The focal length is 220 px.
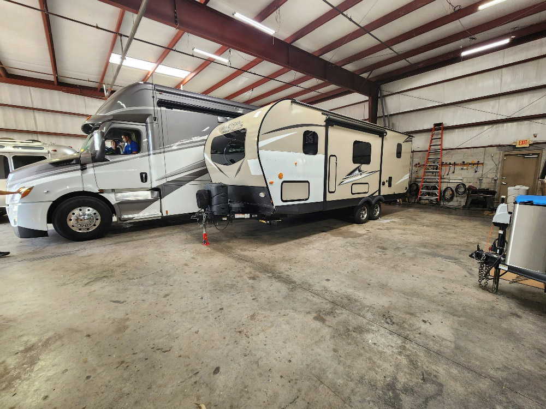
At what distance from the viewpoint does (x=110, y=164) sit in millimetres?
4672

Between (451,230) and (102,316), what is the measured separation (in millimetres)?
7030

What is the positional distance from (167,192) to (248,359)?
4570 mm

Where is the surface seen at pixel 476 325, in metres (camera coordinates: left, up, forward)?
(-1.88, -1.13, 2.06)

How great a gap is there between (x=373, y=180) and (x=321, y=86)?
7.87 meters

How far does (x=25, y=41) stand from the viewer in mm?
7641

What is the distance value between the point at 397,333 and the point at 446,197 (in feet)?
34.8

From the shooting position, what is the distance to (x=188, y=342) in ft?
6.09

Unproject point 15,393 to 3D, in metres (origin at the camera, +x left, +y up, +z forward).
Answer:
(1.65, -1.21, 1.42)

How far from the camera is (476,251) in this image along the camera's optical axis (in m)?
2.70

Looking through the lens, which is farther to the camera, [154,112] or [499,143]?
[499,143]

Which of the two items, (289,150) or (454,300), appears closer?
(454,300)

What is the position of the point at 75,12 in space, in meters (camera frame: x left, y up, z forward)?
(5.68, 5.53, 6.39)

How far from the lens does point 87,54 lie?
8586mm

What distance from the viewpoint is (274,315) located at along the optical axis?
7.27ft

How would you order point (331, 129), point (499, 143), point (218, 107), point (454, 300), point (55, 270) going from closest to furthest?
1. point (454, 300)
2. point (55, 270)
3. point (331, 129)
4. point (218, 107)
5. point (499, 143)

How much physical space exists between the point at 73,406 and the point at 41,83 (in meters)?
15.4

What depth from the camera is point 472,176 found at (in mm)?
9492

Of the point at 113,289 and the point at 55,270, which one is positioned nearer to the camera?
the point at 113,289

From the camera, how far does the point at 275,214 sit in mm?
4141

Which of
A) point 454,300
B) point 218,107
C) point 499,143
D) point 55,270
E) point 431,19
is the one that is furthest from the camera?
point 499,143

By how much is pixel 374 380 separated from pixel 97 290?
120 inches

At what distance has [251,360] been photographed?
1.68m
